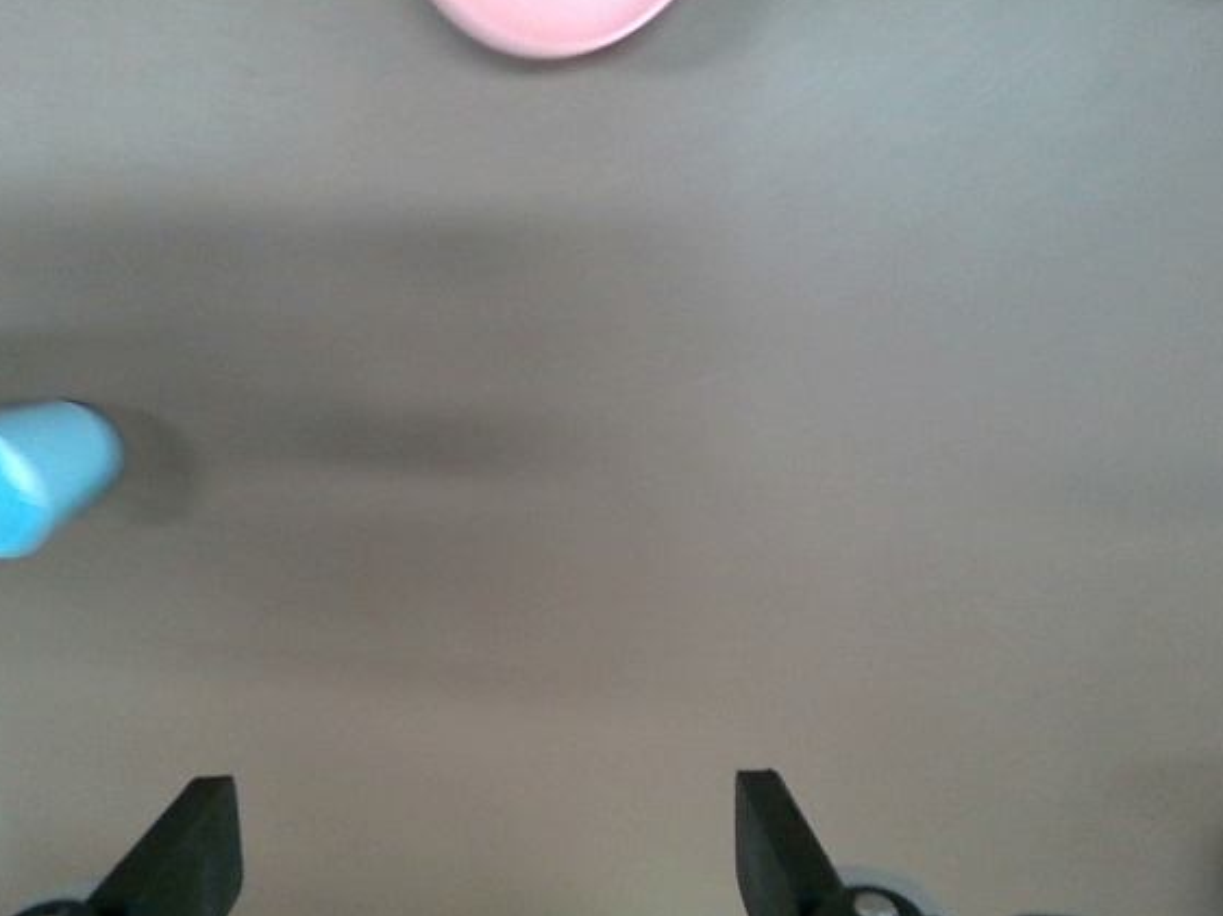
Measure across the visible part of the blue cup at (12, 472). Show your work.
Physical size ≈ 7.9 cm
Endpoints: (1, 409), (27, 550)
Size in pixels = sqrt((27 - 1)^2 + (550 - 409)^2) = 143 px
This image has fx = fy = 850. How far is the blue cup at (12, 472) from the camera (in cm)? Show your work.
Depth = focal length * physical size / size in pixels = 850 * 7.9 / 143 = 47.0 cm
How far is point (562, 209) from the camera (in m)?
0.436
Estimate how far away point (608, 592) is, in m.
0.512
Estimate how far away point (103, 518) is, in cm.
54.6
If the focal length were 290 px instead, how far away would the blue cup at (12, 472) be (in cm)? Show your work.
Depth = focal length * physical size / size in pixels = 290 * 7.9 / 143 = 16.0 cm
